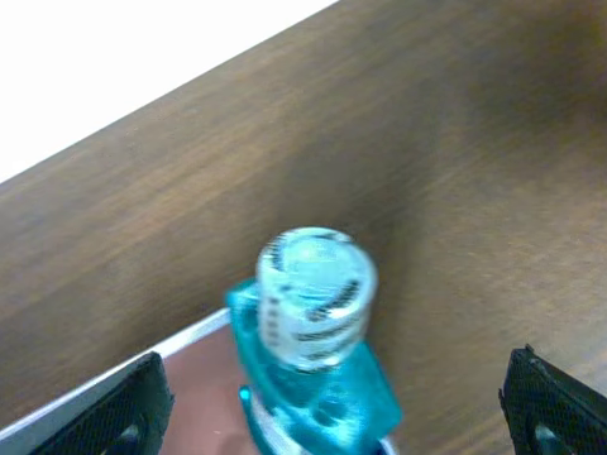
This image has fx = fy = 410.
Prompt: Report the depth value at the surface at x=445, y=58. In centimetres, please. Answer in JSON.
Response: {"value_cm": 35.9}

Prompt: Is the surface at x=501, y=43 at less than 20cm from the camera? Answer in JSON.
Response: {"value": false}

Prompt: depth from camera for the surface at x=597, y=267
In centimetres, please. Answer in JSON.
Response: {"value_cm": 24.8}

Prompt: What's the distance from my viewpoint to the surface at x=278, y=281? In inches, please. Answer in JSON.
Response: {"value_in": 4.4}

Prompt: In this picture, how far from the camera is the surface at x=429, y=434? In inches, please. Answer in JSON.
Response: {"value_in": 9.1}

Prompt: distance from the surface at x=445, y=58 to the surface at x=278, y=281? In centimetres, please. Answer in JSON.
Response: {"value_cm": 32.7}

